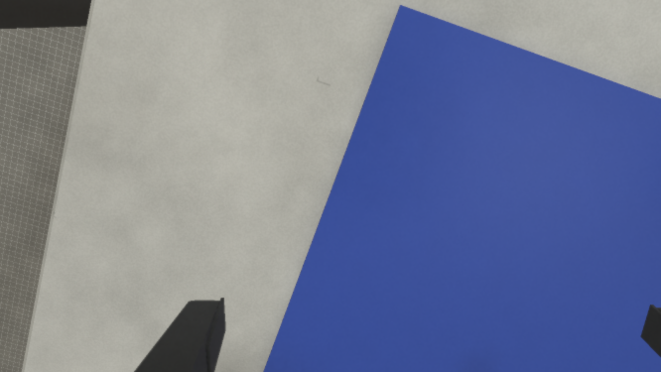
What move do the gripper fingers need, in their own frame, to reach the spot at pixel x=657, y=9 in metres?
The TCP reaches the spot at pixel x=657, y=9 after a tool-frame translation of 0.090 m right, 0.064 m up and 0.087 m forward.
